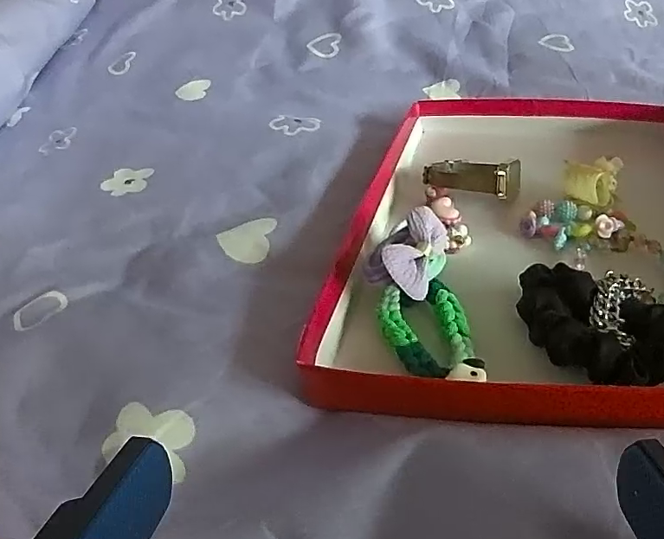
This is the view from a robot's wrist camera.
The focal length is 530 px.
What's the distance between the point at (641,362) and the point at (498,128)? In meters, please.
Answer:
0.262
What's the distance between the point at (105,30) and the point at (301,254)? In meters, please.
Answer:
0.518
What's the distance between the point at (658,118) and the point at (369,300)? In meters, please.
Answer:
0.286
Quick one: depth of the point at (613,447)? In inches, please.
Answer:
6.3
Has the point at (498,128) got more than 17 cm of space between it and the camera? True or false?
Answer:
true
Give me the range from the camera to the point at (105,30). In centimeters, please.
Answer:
60.8
